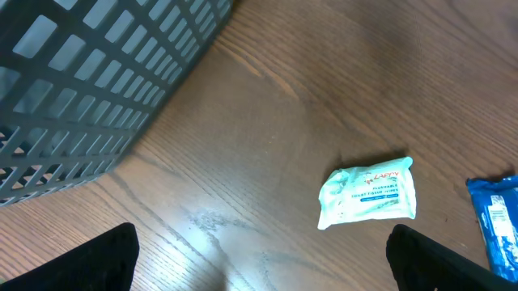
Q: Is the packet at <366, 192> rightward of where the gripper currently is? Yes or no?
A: yes
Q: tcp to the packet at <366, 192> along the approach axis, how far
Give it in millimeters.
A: Around 196mm to go.
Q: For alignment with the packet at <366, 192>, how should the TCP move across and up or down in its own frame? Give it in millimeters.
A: Shift 131mm right and 123mm down.
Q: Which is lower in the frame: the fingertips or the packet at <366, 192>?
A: The fingertips are lower in the frame.
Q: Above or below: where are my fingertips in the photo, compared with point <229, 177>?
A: The fingertips appear below point <229, 177> in the photo.
